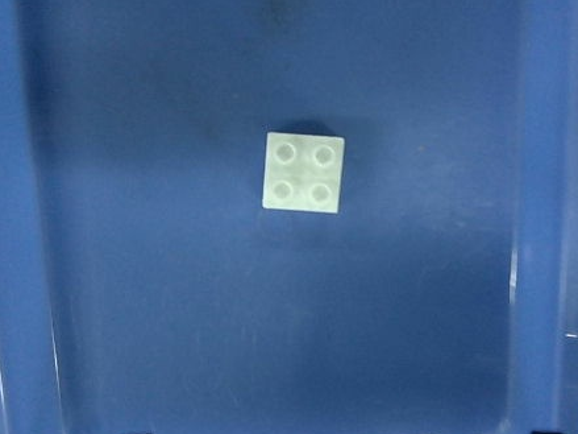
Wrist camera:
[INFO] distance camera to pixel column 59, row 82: 27.2 centimetres
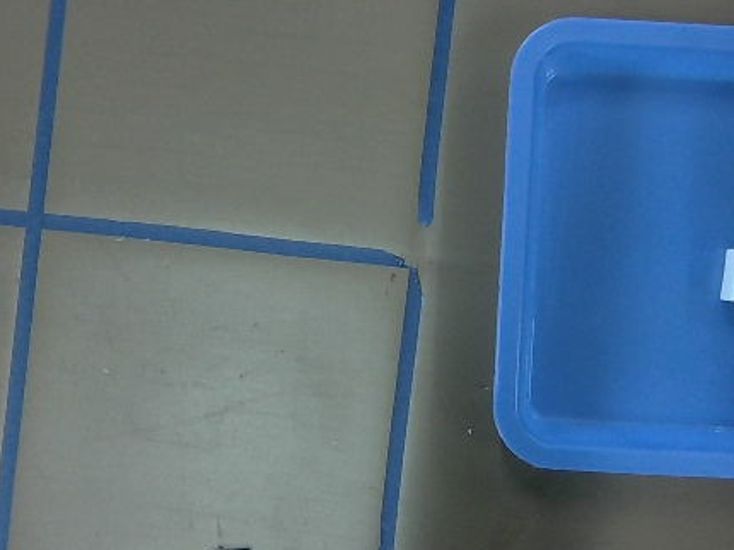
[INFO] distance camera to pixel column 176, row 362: 51.0 centimetres
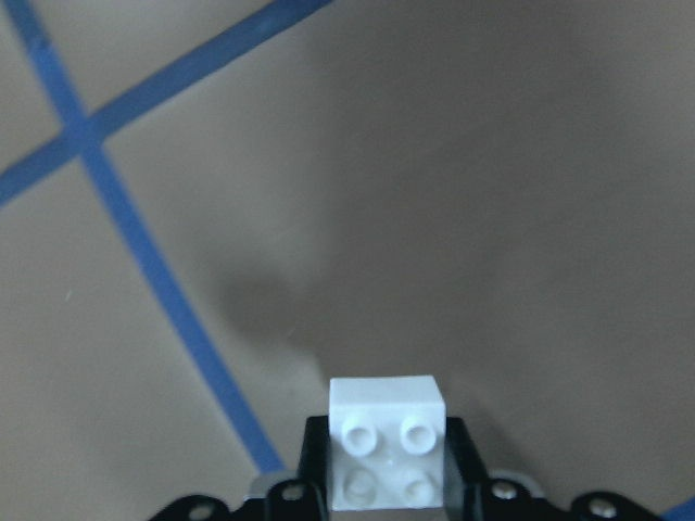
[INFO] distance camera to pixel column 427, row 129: 19.2 centimetres
